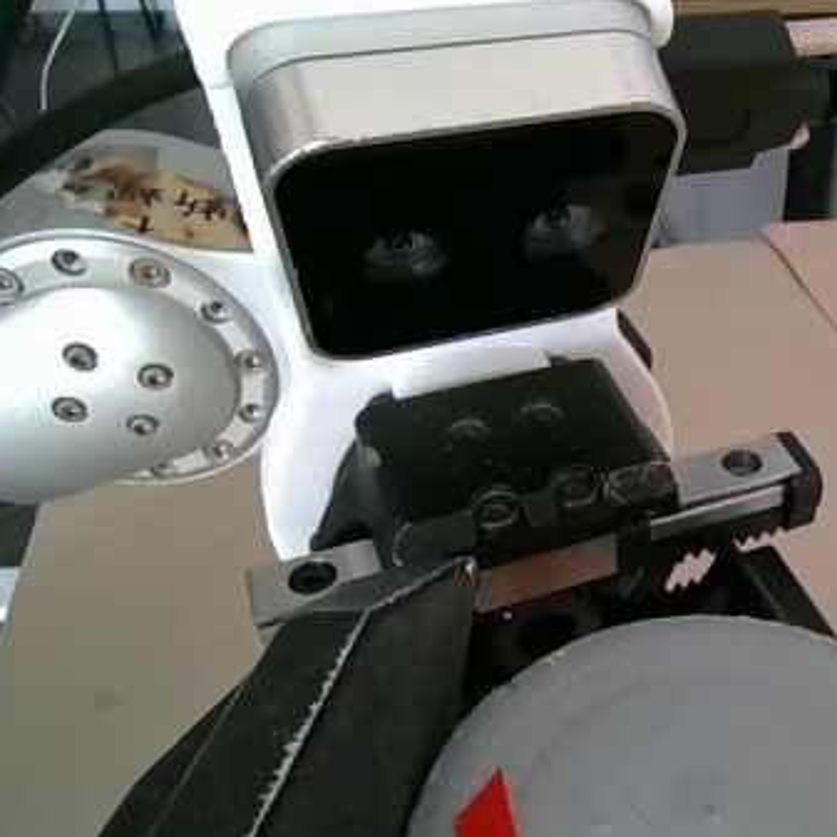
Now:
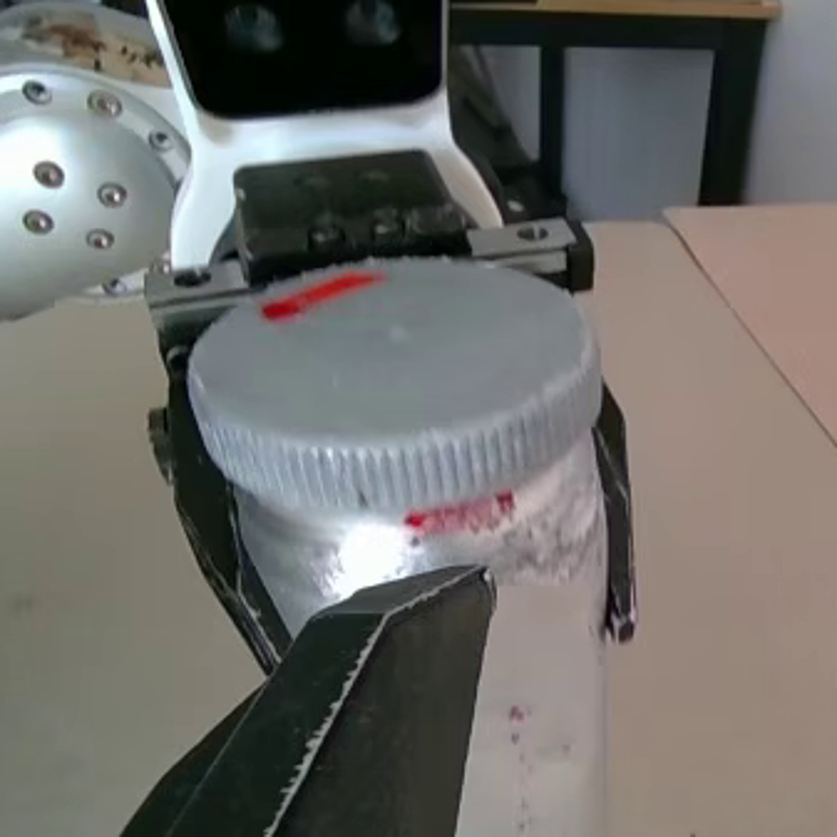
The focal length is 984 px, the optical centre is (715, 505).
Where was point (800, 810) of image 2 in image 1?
out of view
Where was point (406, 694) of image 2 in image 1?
on the gripper
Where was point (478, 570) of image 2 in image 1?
on the gripper
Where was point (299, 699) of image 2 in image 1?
on the gripper
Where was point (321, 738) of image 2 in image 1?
on the gripper
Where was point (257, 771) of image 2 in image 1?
on the gripper
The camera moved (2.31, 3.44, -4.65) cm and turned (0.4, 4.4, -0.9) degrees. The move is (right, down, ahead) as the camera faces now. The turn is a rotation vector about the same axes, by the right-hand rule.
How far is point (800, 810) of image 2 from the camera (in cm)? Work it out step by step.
Same point in image 1: out of view, so can't triangulate
Estimated depth ≈ 33.3 cm
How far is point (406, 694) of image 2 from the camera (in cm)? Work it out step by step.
Same point in image 1: it moves with the camera, so can't triangulate
Estimated depth ≈ 7.8 cm
